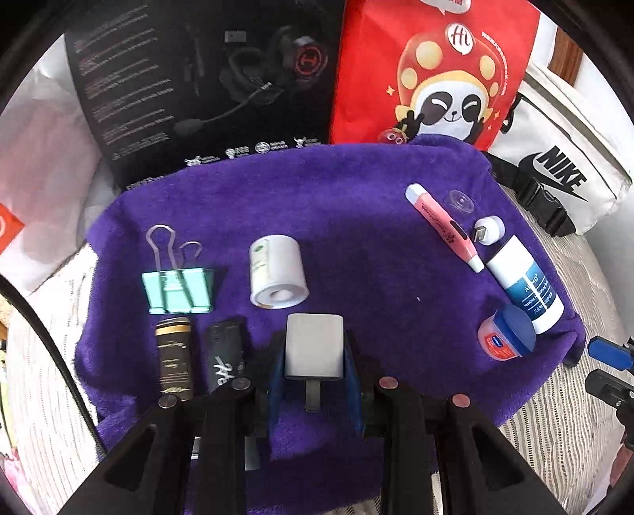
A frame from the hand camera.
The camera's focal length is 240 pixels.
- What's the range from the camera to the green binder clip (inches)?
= 5
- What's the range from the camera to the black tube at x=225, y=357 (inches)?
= 4
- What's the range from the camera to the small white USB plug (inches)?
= 6
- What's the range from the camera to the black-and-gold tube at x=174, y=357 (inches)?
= 4
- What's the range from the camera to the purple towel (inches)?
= 7
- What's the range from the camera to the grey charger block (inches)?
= 4
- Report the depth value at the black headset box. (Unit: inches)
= 5
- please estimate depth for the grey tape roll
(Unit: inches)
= 5
